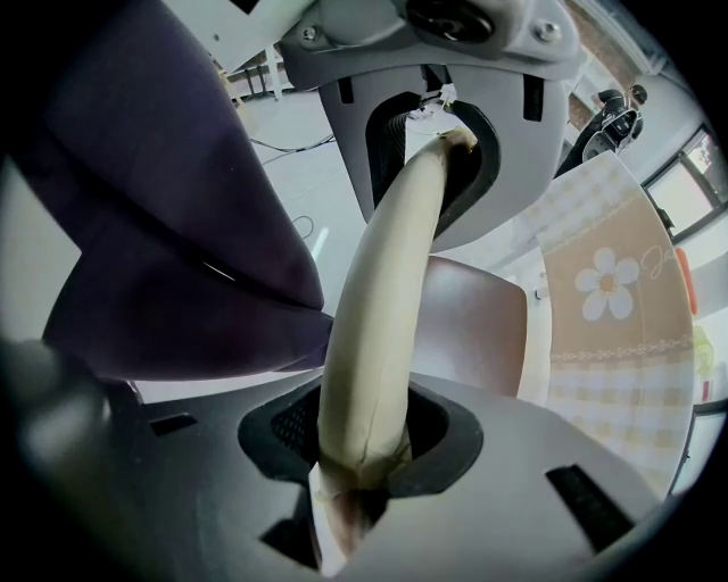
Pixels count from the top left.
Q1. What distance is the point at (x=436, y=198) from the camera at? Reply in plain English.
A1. I'd estimate 77 mm.

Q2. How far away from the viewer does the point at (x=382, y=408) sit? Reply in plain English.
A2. It's 51 mm away.

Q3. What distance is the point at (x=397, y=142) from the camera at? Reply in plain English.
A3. Close to 74 mm.

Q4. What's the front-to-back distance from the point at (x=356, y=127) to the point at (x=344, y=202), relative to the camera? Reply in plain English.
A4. 840 mm more distance.

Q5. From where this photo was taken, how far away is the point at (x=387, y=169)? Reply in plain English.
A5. Looks like 84 mm.

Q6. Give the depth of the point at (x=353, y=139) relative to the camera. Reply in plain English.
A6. Around 72 mm.

